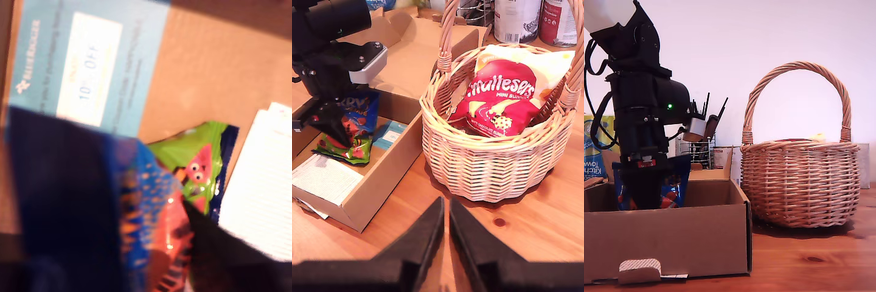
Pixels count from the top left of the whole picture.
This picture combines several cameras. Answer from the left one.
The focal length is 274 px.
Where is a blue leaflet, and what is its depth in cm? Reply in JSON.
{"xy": [89, 61], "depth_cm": 12.8}
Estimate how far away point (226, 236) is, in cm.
9.4
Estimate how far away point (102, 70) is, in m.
0.129
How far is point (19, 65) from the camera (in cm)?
12.4
